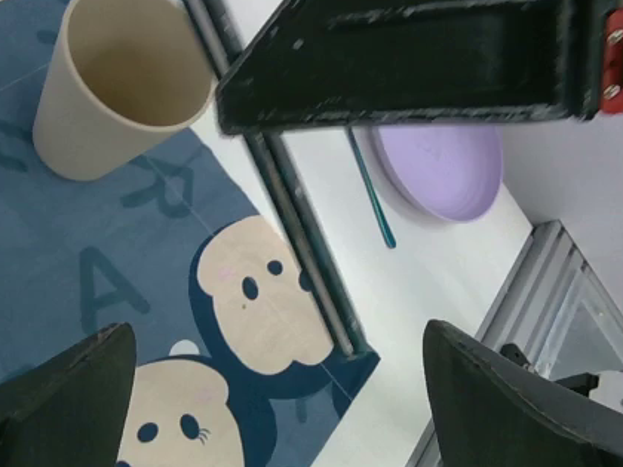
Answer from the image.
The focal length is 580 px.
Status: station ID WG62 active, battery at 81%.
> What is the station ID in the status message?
The station ID is WG62.
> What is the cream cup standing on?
The cream cup is on the dark blue mat with the cartoon faces.
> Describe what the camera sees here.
The camera looks down at a white table partly covered by a dark blue mat with pale cartoon faces on it. A cream cup, a purple dish, a thin teal stick and a long dark rod can be seen. Dark gripper fingers reach in from the lower corners, and a large black part extends across the top right.
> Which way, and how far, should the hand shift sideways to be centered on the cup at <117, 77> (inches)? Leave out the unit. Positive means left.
4.2
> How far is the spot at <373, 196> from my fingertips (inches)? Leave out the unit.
17.4
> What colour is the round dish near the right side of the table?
The round dish is light purple.
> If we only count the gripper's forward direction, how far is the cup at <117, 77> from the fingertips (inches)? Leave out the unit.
10.1
